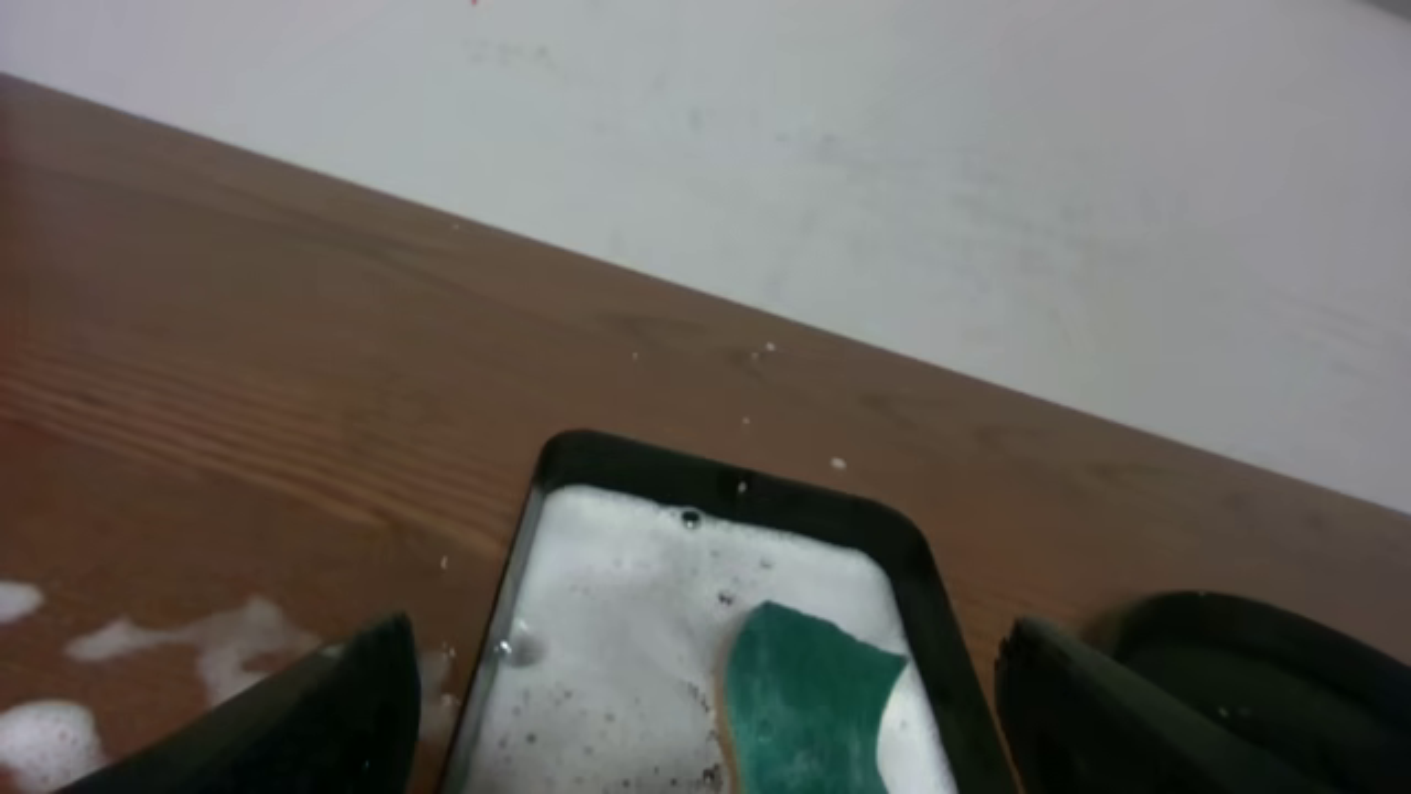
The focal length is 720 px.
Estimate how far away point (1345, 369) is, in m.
0.629
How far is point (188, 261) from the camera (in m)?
0.420
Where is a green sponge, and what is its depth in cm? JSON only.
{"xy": [805, 687], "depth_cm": 26.0}
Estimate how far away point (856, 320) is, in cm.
62.2
